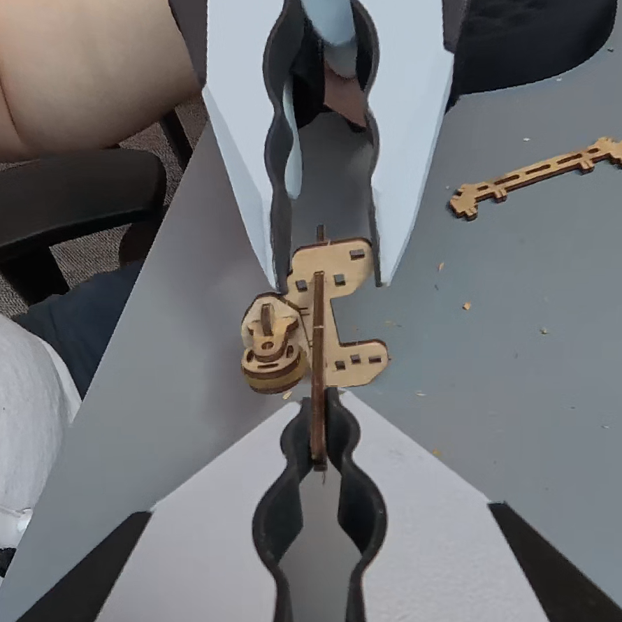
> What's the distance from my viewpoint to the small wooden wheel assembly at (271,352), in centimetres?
~17.4 cm
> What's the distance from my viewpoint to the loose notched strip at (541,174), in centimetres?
~25.0 cm
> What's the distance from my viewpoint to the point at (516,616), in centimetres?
~6.7 cm
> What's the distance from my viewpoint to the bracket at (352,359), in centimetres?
~19.3 cm
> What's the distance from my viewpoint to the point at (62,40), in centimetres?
~36.3 cm
